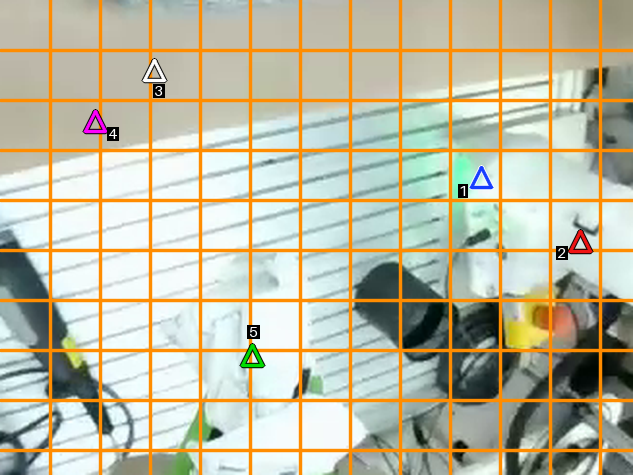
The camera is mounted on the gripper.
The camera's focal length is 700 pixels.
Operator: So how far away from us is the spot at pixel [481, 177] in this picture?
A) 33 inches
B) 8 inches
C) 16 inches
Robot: A
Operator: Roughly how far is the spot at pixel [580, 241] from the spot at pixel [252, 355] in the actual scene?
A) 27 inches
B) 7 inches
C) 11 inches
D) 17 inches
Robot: A
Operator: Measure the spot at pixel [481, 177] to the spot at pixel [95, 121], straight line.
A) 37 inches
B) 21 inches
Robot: B
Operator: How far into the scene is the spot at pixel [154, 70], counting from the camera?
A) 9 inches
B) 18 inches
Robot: B
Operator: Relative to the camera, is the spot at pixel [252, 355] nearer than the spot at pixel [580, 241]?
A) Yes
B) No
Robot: A
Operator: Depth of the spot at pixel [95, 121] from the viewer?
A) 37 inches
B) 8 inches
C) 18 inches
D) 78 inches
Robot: C
